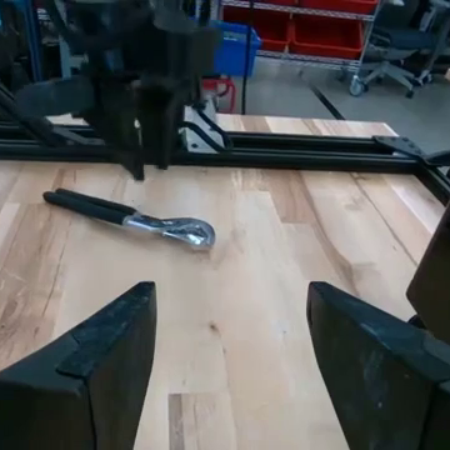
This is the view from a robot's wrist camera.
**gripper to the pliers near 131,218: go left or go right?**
left

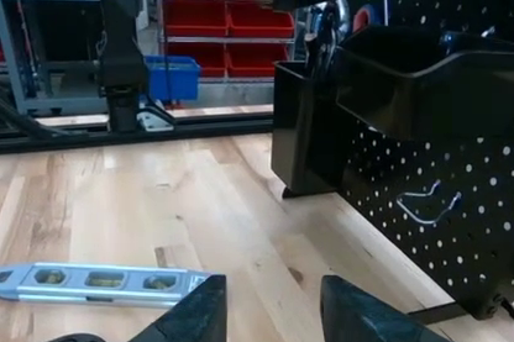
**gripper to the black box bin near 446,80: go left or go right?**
right

